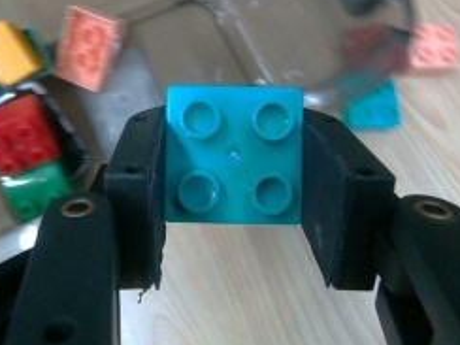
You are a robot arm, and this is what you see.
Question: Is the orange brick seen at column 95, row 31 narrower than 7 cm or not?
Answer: yes

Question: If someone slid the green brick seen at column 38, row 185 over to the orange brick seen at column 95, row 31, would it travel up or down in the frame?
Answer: up

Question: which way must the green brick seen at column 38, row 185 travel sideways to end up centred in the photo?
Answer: right

